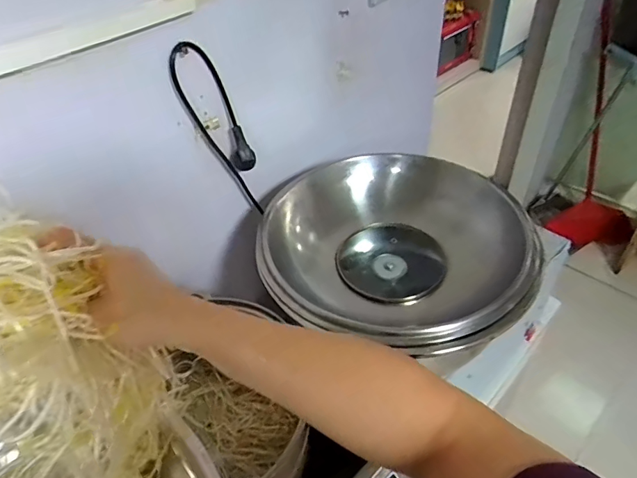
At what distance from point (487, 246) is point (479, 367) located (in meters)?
1.394

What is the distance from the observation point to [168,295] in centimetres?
34.2

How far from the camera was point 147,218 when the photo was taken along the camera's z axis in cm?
69.9

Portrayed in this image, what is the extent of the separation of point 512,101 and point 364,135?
125.0 centimetres

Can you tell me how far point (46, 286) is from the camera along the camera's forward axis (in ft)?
0.905

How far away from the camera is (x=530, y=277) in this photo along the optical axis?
1.925ft

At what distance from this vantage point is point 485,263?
2.129ft

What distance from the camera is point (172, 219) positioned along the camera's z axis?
71.5cm

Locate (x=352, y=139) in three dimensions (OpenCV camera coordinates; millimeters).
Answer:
(94, -276, 1301)

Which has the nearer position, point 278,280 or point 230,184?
point 278,280

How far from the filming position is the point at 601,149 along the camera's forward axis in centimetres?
199.0

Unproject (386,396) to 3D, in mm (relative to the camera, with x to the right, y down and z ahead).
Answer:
(50, 114, 338)

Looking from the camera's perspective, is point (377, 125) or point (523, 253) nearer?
point (523, 253)

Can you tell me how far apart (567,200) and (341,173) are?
1.611 m

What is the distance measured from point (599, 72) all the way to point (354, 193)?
1779mm

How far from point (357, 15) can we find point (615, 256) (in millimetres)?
1518

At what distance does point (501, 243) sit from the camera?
2.070ft

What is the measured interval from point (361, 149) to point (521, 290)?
0.783 meters

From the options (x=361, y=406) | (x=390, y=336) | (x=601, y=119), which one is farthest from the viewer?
(x=601, y=119)

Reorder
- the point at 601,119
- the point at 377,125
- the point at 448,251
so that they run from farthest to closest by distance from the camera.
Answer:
the point at 601,119
the point at 377,125
the point at 448,251

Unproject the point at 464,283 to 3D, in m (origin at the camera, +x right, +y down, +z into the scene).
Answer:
(0.215, 0.066, 0.687)

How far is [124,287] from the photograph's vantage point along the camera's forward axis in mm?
338

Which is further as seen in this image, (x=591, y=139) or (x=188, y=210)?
(x=591, y=139)
